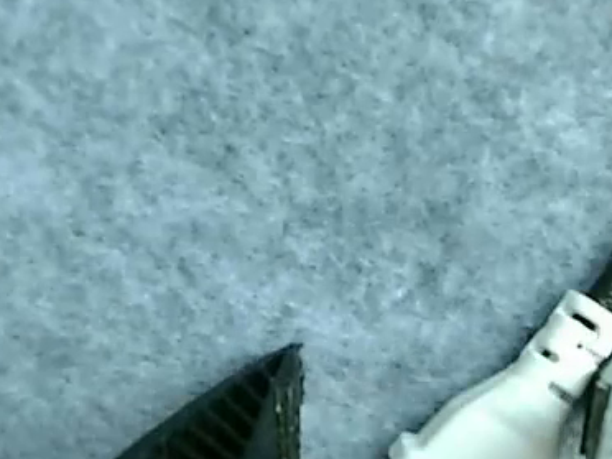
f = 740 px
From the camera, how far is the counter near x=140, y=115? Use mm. Close to 106 mm.
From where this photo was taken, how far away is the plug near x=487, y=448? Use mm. It's about 110 mm away.
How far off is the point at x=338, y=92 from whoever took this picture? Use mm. 104 mm from the camera.
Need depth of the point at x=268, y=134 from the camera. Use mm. 105 mm, roughly.
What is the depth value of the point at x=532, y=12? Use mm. It's 100 mm away.
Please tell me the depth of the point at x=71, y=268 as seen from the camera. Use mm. I'd estimate 111 mm.
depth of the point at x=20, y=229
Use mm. About 110 mm.
